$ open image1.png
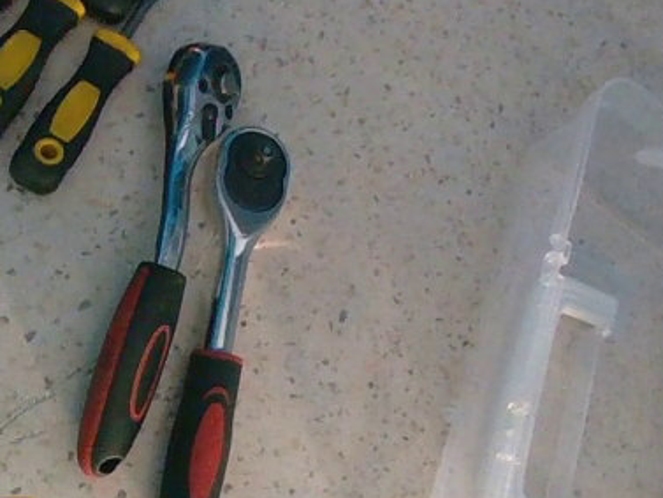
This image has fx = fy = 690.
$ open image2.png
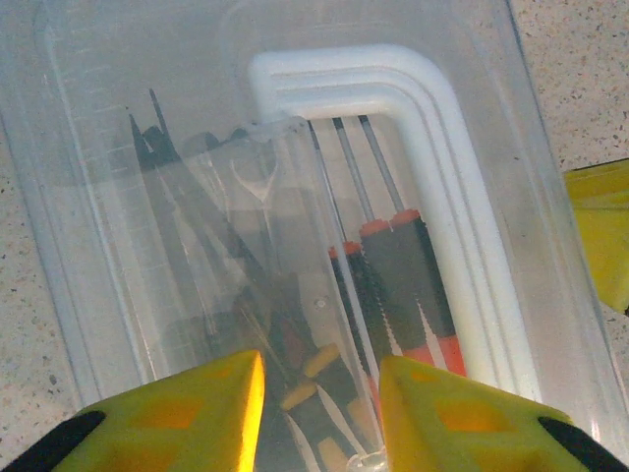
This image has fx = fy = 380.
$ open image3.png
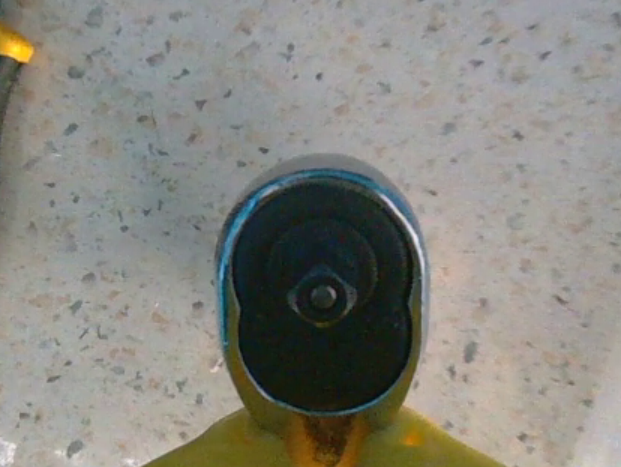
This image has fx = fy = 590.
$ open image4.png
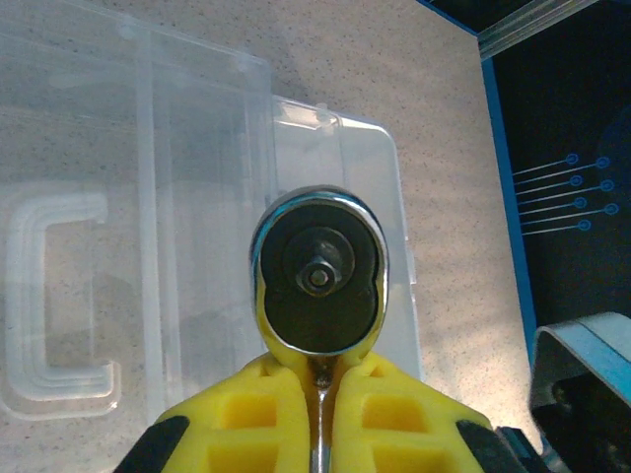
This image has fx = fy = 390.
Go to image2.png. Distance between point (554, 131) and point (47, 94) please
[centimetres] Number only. 29.5
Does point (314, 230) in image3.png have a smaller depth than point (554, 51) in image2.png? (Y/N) Y
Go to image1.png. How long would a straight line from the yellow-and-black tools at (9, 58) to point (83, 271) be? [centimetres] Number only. 6.8
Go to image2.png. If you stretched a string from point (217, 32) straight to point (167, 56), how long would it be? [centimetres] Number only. 3.1
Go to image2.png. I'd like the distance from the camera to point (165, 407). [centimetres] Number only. 7.0
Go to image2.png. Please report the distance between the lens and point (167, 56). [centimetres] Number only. 21.3
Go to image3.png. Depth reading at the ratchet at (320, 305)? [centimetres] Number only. 7.8
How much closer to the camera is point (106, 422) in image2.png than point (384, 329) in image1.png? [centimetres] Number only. 21.5
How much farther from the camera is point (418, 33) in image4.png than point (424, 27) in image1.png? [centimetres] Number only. 23.1
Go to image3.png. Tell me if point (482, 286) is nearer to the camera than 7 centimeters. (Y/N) N
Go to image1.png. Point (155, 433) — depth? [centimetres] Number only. 22.5
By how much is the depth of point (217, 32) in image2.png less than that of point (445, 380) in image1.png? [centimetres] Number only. 6.7
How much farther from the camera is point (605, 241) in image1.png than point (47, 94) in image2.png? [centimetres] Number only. 14.4
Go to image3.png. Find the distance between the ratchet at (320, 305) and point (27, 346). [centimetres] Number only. 7.9
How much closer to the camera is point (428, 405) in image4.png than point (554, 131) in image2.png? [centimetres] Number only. 16.6
